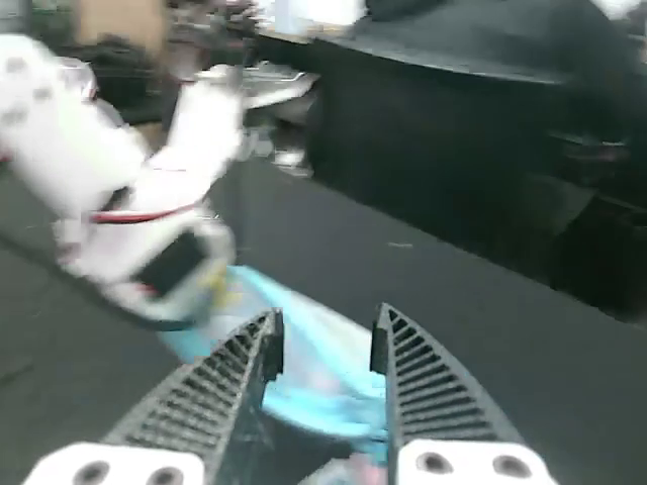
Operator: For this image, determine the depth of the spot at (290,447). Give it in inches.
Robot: around 11.7 inches
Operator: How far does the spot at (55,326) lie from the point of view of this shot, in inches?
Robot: around 14.5 inches
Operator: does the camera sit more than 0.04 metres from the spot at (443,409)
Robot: yes
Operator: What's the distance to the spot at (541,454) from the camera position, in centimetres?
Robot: around 31.1 centimetres
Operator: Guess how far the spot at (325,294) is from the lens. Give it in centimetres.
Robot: around 42.1 centimetres
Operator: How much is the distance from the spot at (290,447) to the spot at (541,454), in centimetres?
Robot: around 17.0 centimetres
